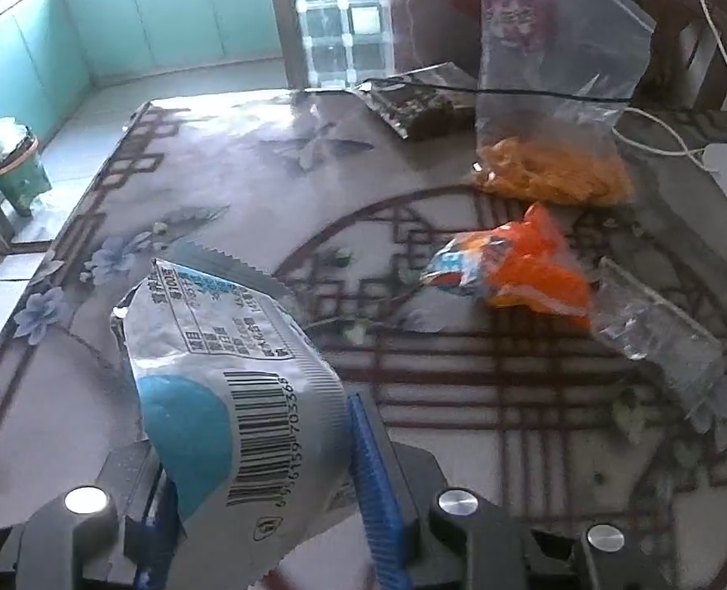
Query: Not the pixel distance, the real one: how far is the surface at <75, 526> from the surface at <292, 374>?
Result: 5.4 cm
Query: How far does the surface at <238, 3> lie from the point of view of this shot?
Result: 220.3 cm
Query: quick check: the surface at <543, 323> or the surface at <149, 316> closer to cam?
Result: The surface at <149, 316>
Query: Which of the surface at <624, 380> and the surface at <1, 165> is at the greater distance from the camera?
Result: The surface at <1, 165>
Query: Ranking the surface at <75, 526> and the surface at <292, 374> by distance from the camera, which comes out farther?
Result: The surface at <292, 374>
